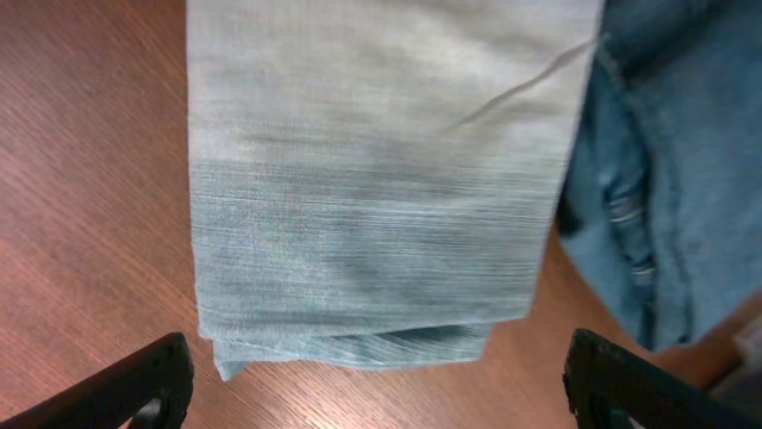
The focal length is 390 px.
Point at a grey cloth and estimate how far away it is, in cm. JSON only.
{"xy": [372, 200], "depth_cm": 16.2}
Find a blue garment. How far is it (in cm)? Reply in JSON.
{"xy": [660, 209], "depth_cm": 19.9}
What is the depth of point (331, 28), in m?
0.145
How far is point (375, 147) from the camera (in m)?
0.158
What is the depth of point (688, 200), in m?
0.195
